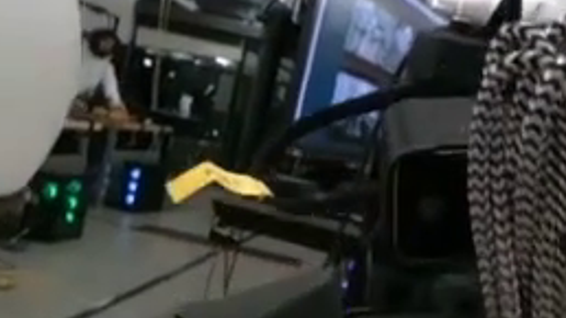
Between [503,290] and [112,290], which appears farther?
[112,290]

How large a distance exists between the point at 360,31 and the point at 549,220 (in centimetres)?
144.7

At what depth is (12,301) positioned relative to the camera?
3766 mm

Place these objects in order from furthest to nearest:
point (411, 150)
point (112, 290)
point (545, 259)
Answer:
point (112, 290) > point (411, 150) > point (545, 259)

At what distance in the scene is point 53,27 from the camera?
0.975 ft

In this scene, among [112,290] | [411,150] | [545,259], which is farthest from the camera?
[112,290]

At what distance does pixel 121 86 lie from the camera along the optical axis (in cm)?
571.4

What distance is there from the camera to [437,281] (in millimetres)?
220

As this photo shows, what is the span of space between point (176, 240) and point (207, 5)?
69.97 inches

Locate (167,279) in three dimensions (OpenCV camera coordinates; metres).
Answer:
(-0.685, 0.747, 4.592)

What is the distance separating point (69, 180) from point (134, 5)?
1.40 meters

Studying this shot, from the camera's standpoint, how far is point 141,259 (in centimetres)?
505.4

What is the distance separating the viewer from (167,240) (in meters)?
5.55

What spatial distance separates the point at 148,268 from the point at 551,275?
488.5 cm

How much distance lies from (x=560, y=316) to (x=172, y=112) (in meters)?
5.63

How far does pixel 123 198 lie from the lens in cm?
597.8

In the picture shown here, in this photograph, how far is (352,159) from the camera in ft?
4.93

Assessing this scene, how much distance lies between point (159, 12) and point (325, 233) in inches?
179.11

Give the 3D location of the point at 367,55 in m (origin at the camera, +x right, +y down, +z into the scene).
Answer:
(0.190, -0.228, 1.570)

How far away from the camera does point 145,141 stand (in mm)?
5910

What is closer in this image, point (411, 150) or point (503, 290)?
point (503, 290)

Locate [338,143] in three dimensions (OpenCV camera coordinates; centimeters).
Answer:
(12.1, -3.2, 149.4)
